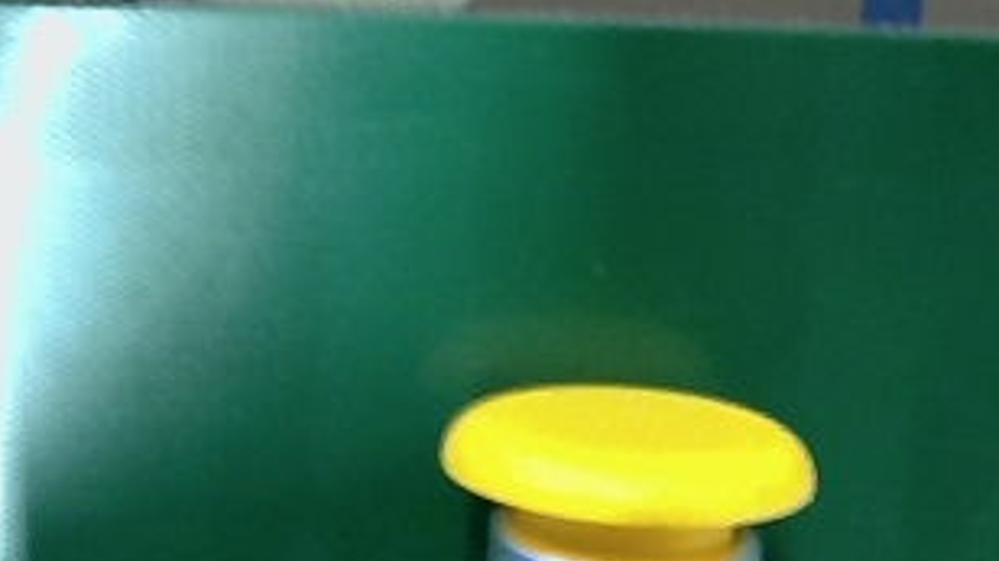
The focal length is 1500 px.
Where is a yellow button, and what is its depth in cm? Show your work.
Pixel: (565, 452)
Edge pixels: (446, 441), (811, 472)
Size in pixels = sqrt((811 - 446)**2 + (472 - 441)**2) = 366 px
Real size ~ 4.2 cm
Distance from the camera = focal length * real size / size in pixels = 1500 * 4.2 / 366 = 17.2 cm
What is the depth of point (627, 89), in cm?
17.4
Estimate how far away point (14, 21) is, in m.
0.171
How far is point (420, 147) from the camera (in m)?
0.175
